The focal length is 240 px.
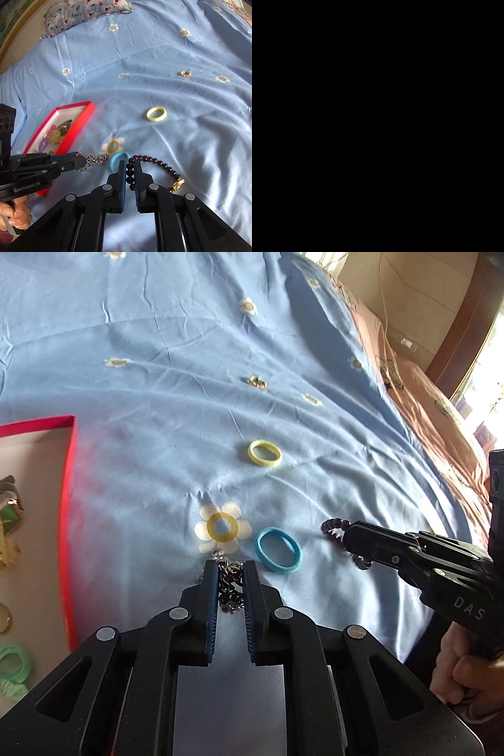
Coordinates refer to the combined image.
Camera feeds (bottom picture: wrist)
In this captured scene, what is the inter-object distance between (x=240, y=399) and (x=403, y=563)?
0.880 feet

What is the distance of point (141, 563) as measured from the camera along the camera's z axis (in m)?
0.144

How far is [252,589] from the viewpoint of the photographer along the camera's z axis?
95mm

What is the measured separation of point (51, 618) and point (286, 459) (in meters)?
0.258

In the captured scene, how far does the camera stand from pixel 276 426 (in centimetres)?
27.5

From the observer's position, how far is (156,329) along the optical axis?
321mm

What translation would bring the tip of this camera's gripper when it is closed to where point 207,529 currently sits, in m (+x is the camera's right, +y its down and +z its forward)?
(-0.021, -0.017, 0.052)

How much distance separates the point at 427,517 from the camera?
294 mm

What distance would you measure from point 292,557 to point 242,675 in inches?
3.84

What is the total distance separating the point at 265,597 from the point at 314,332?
669mm

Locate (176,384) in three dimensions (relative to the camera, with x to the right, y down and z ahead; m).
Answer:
(-0.095, -0.157, 0.273)

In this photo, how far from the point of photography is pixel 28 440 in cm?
15.3

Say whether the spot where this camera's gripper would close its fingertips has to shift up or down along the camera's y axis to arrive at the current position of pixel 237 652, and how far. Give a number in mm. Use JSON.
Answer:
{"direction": "down", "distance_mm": 53}

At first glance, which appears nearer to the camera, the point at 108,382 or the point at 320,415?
the point at 108,382

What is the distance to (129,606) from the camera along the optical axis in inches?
4.84

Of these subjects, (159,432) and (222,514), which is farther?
(159,432)

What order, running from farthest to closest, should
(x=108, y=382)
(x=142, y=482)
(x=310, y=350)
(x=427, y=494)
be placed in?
(x=310, y=350), (x=427, y=494), (x=108, y=382), (x=142, y=482)

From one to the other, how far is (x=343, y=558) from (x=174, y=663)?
0.570 ft

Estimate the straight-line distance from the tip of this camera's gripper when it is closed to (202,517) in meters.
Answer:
0.067

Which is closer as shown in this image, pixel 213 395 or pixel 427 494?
pixel 213 395

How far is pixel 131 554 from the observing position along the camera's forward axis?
0.145 metres

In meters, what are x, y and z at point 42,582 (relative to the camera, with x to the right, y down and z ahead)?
(-0.137, 0.052, 0.106)

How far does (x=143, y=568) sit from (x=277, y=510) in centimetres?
12.2

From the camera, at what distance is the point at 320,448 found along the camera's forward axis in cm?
29.0

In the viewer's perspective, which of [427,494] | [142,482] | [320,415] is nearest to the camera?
[142,482]

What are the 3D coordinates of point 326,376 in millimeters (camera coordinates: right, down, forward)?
(195, -323, 526)

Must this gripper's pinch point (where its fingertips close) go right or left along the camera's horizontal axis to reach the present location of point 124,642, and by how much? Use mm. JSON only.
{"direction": "left", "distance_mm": 30}
